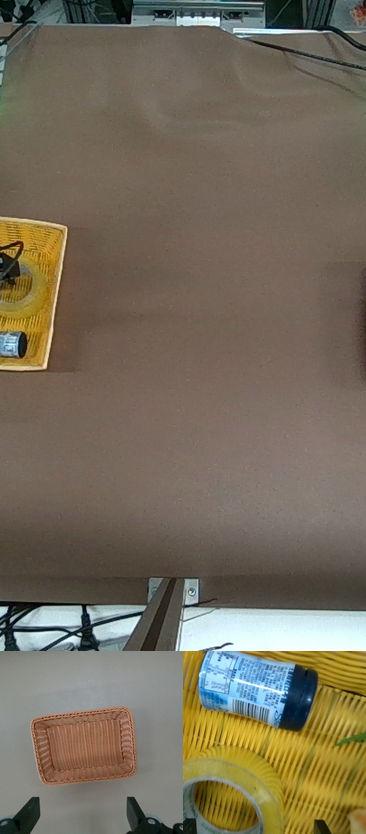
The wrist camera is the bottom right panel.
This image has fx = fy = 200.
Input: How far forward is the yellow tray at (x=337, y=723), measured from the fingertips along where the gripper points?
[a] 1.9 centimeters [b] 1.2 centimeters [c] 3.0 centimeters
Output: c
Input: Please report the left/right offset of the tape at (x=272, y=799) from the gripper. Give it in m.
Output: 0.012 meters to the right
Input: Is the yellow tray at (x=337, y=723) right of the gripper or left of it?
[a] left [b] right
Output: b
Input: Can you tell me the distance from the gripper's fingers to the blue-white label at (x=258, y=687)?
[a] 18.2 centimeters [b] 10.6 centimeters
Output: b
